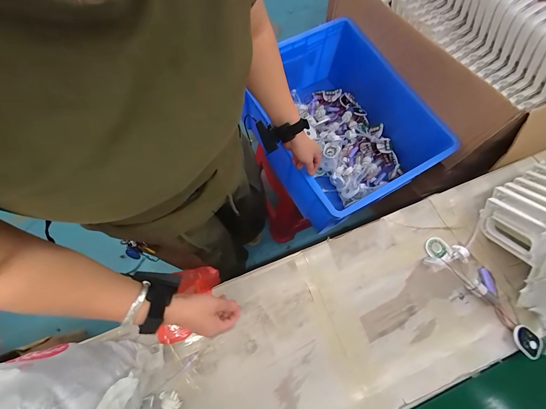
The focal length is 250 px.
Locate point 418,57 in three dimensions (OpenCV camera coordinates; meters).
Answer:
(0.367, -0.372, 0.638)

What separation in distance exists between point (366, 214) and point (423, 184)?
365mm

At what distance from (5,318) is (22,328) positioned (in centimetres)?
9.4

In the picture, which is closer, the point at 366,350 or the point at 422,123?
the point at 366,350

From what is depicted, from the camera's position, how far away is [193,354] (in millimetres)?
485

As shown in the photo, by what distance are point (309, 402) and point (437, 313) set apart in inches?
12.64

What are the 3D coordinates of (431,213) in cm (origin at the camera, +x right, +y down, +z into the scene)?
(37.4, 2.0, 59.5)

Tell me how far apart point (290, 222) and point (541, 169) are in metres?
0.816

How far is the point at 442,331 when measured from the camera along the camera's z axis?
0.526 meters

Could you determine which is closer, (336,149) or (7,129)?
(7,129)

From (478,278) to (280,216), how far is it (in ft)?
2.407

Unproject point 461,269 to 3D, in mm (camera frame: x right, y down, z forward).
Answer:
(408, 141, 547)

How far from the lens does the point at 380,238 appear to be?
577 mm

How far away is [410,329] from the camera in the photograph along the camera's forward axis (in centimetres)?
53.2

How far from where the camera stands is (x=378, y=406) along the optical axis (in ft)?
1.562

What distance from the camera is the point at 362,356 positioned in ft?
1.665

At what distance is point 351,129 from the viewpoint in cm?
80.6

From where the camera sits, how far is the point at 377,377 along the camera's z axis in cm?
49.4

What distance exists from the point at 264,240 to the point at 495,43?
3.629 feet

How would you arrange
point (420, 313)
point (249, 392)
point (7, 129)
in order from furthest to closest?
point (420, 313)
point (249, 392)
point (7, 129)

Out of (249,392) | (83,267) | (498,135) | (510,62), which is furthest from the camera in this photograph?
(510,62)

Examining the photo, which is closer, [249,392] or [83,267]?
[83,267]

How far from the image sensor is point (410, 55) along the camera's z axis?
0.654 meters
